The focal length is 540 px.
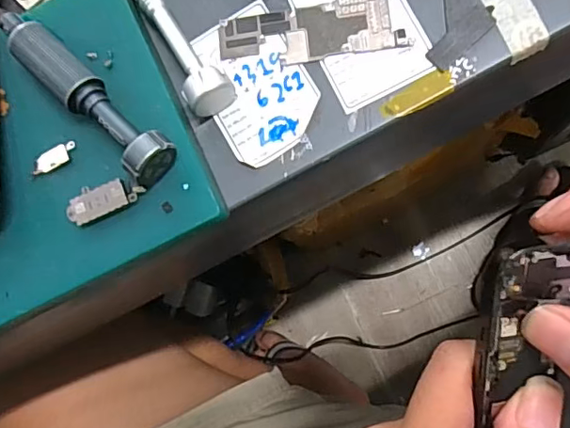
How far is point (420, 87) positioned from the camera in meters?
0.20

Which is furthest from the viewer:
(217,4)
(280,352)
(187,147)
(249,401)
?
(280,352)

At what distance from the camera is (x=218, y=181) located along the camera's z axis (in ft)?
0.68

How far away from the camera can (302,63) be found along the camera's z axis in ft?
0.68

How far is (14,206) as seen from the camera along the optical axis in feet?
0.66

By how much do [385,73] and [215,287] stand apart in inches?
20.72

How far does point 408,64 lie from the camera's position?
20.0cm

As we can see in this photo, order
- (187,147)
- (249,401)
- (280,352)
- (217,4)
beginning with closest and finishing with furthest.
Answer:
(187,147) → (217,4) → (249,401) → (280,352)

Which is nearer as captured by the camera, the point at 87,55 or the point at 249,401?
the point at 87,55

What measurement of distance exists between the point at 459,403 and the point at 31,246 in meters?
0.16

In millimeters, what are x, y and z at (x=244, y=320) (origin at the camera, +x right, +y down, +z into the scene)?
(-52, 136, 695)

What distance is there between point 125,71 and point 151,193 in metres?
0.05

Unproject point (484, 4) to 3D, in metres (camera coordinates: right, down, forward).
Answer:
(0.075, -0.079, 0.198)

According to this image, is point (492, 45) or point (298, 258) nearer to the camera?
point (492, 45)

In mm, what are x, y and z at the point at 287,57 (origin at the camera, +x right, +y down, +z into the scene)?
(1, -61, 209)

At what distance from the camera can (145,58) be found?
0.656 feet

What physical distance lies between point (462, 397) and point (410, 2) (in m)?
0.15

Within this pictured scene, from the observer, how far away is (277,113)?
0.678 feet

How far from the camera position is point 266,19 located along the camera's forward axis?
21.1cm

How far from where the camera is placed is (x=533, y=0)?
19.5 cm

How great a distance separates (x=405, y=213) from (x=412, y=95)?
28.43 inches

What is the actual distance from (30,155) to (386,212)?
758mm

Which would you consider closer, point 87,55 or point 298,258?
point 87,55
